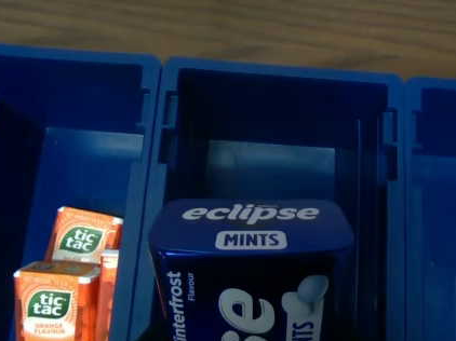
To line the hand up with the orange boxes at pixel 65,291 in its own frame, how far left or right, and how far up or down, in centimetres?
10 centimetres to the left; 5 centimetres down
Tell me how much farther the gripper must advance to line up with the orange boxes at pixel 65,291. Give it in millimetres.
Roughly 52 millimetres
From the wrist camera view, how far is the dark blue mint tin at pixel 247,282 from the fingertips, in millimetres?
Roughly 43 millimetres
